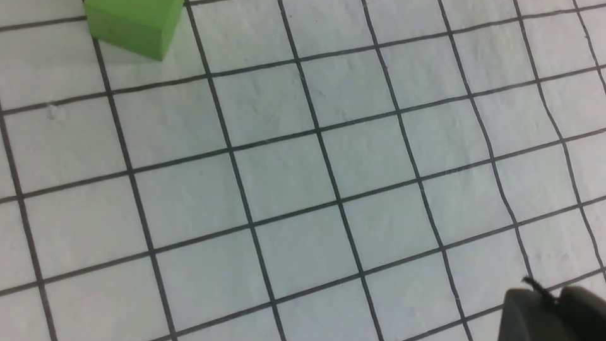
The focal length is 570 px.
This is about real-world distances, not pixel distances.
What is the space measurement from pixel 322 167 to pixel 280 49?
71mm

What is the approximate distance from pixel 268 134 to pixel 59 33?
116mm

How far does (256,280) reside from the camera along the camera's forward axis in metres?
0.29

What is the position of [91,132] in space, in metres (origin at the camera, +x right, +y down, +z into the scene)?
(-0.105, -0.019, 0.290)

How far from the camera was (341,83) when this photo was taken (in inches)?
13.00

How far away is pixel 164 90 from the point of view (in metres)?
0.30

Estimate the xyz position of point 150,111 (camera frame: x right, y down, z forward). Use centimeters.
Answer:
(-7.9, -3.0, 30.0)

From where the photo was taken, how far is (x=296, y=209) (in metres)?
0.31

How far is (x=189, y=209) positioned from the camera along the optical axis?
0.962ft

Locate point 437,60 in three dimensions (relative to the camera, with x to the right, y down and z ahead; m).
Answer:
(0.082, -0.068, 0.349)

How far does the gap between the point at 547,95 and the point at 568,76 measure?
2.3cm

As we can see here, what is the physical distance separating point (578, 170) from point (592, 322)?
0.29 meters

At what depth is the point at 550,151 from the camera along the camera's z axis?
1.161 ft

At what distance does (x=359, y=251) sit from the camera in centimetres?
31.0

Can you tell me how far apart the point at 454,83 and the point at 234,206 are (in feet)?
0.51

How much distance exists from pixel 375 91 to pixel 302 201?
81mm

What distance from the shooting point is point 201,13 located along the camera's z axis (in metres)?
0.32

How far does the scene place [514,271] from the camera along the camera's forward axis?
0.33 meters
